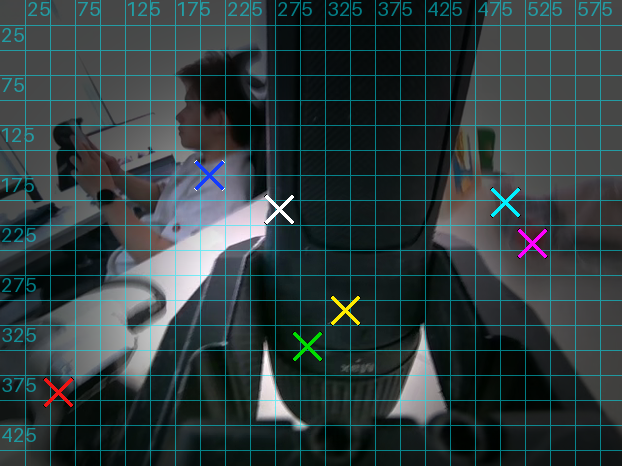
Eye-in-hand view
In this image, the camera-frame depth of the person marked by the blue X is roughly 38 in.
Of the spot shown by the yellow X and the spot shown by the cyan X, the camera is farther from the spot shown by the cyan X.
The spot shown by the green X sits 3 in from the camera.
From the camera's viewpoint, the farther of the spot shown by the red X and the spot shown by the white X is the spot shown by the red X.
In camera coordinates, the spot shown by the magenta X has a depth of 17 in.
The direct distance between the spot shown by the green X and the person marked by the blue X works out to 37 in.
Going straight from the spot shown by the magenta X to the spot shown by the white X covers 17 in.
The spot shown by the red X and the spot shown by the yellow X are 8 in apart.
